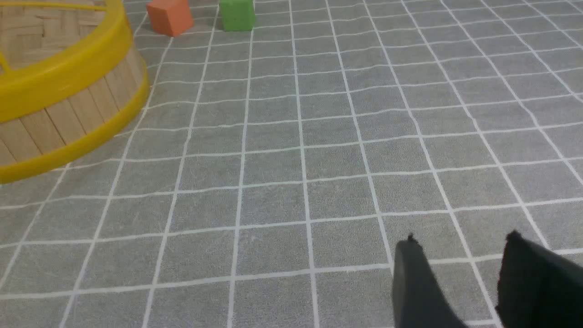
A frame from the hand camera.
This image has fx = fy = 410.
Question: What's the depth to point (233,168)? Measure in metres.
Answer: 0.329 metres

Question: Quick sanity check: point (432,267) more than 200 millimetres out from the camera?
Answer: yes

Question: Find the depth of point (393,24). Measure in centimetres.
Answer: 49.3 centimetres

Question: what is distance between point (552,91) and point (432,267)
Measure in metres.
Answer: 0.231 metres

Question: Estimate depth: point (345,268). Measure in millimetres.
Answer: 255 millimetres

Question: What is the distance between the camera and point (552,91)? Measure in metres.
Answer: 0.373 metres

